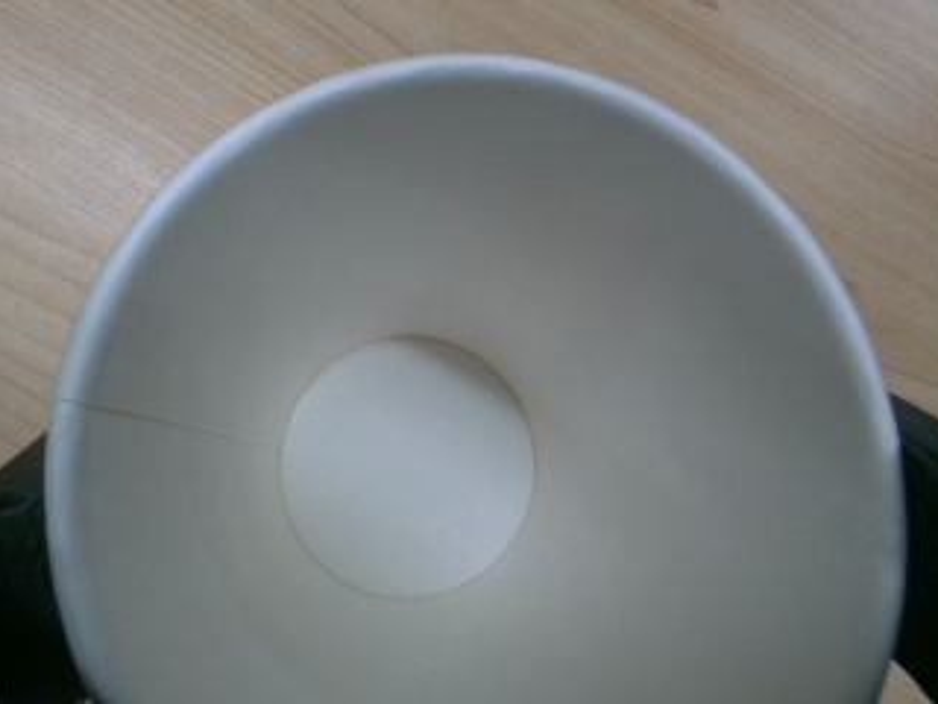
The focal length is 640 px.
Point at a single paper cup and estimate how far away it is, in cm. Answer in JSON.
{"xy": [470, 426], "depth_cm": 12.5}
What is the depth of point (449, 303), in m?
0.105
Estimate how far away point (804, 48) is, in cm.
18.9
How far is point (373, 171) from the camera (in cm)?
7.4
